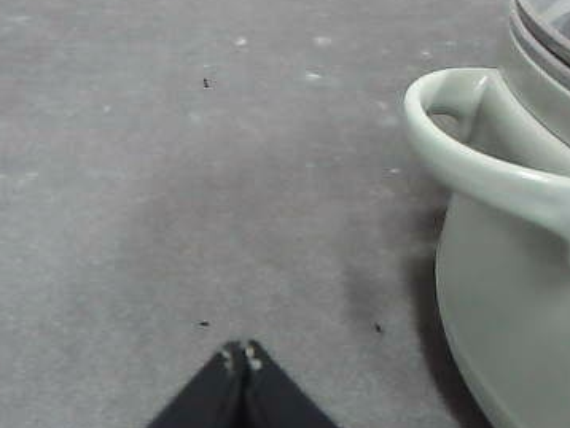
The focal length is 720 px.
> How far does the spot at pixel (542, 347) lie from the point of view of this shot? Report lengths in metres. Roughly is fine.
Roughly 0.21 metres from the viewpoint.
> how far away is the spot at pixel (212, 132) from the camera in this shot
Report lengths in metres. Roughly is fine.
0.45 metres.
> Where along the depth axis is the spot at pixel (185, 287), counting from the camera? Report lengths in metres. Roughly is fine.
It's about 0.32 metres away.
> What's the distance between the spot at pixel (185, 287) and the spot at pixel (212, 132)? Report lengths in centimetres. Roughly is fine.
That's roughly 15 centimetres.
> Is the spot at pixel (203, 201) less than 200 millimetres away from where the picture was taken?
No.
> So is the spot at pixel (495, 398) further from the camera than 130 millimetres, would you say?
Yes.
